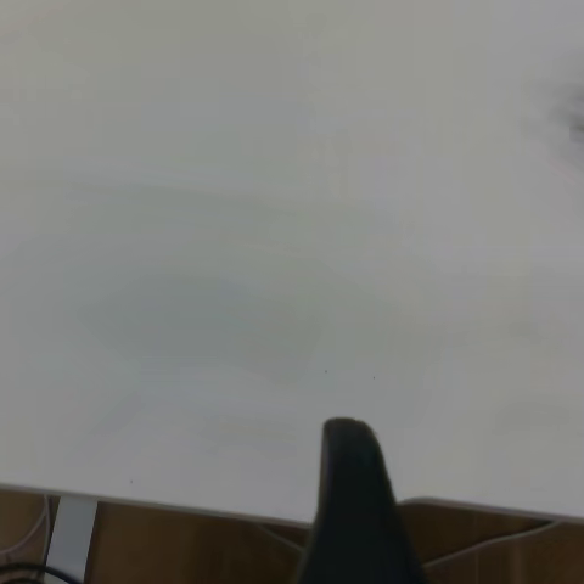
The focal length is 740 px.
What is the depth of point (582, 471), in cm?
46.0
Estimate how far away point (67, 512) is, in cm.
127.7
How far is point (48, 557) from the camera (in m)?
1.247
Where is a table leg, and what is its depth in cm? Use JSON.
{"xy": [73, 535], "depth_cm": 125.9}
